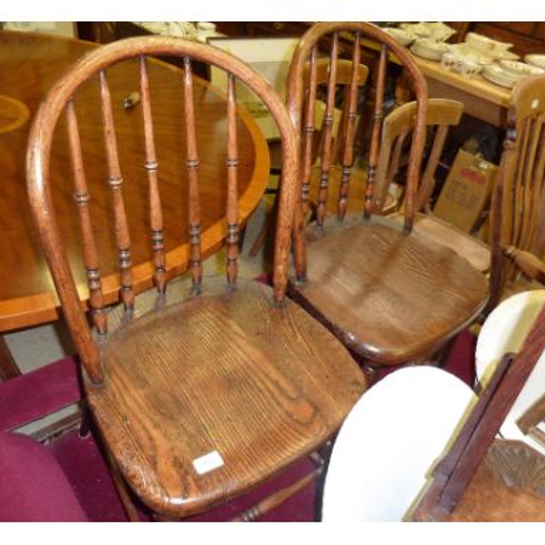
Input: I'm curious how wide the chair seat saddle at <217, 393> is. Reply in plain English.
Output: Width-wise, the chair seat saddle at <217, 393> comes in at 0.367 meters.
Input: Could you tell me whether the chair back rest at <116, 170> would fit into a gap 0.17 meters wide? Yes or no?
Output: No
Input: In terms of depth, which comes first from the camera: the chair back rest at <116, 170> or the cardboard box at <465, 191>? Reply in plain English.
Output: In this photo, of the chair back rest at <116, 170> and the cardboard box at <465, 191>, the one closer to the camera is the chair back rest.
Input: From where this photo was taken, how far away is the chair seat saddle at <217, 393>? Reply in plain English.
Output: The distance between the camera and the chair seat saddle at <217, 393> comes out to 0.981 meters.
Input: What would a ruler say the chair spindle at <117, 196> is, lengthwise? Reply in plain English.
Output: Measured along its longest side, the chair spindle at <117, 196> is about 0.335 meters.
